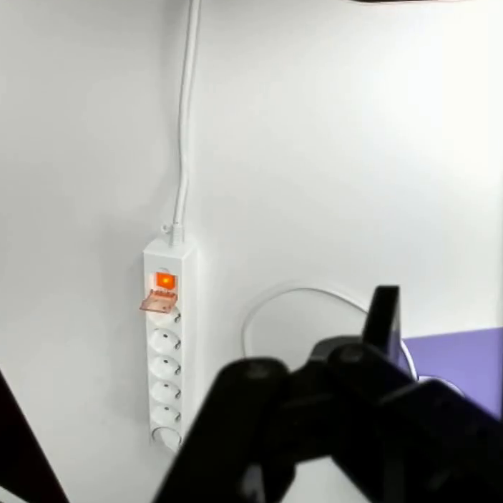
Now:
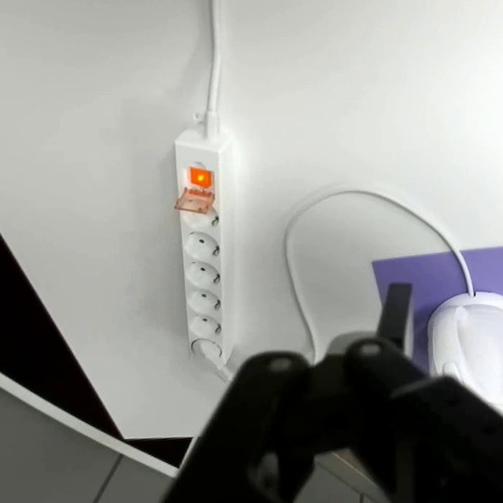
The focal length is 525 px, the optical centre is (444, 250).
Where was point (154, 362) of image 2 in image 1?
[116, 450]
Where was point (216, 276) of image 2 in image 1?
[177, 367]
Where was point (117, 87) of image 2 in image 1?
[95, 205]
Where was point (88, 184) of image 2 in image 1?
[63, 287]
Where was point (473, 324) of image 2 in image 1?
hidden
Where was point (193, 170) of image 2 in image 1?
[159, 275]
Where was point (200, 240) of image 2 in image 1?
[164, 335]
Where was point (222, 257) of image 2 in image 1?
[183, 350]
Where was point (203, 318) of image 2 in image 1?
[165, 406]
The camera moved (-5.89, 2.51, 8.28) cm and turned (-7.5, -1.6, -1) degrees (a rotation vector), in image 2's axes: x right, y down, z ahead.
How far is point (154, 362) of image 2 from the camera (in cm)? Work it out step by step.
In image 1: (116, 450)
Lens distortion: small
Without the rotation = (116, 450) rotated by (7.5, 1.6, 1) degrees = (145, 367)
Disparity in x = 145 − 154 = -9 px, too small to triangulate
Depth ≈ 76.4 cm
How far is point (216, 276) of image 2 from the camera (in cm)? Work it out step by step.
In image 1: (177, 367)
Lens distortion: small
Without the rotation = (177, 367) rotated by (7.5, 1.6, 1) degrees = (199, 291)
Disparity in x = 199 − 216 = -17 px
Pixels from centre = 199 − 444 = -245 px
Depth = (focal length × move right − pixels from centre × move ahead) / disparity = (525 × (-5.89) − (-245) × 8.28) / (-17) = (-3092.25 − (-2028.6)) / (-17) = -1063.65 / (-17) = 62.6 cm
